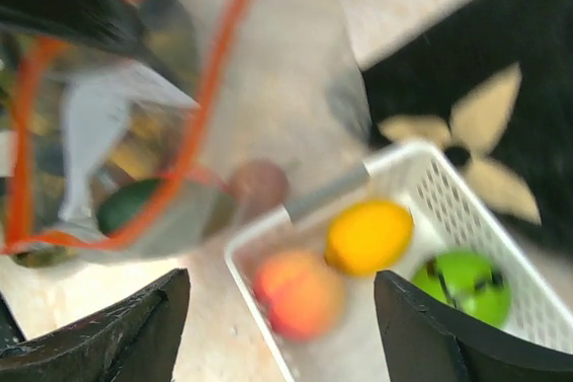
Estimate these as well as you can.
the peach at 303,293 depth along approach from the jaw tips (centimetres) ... 8
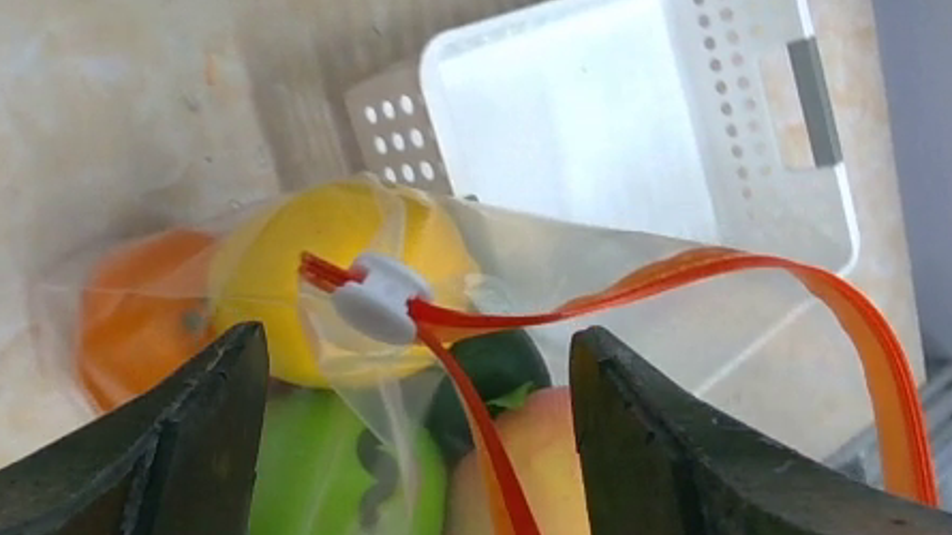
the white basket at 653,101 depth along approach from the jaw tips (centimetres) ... 33
